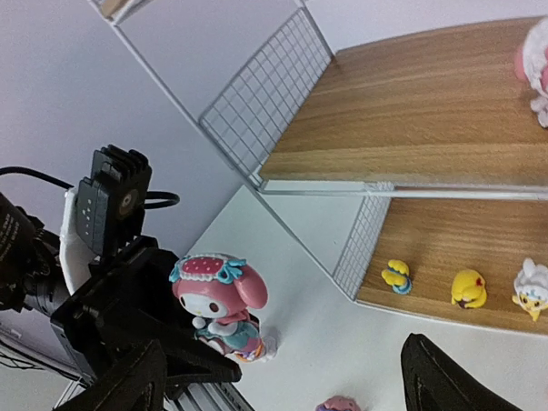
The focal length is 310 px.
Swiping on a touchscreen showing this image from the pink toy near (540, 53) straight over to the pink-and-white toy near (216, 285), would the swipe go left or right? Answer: left
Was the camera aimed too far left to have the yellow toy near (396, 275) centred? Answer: yes
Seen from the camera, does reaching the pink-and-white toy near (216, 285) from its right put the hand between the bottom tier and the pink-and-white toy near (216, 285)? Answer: yes
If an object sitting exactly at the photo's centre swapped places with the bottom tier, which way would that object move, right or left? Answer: right
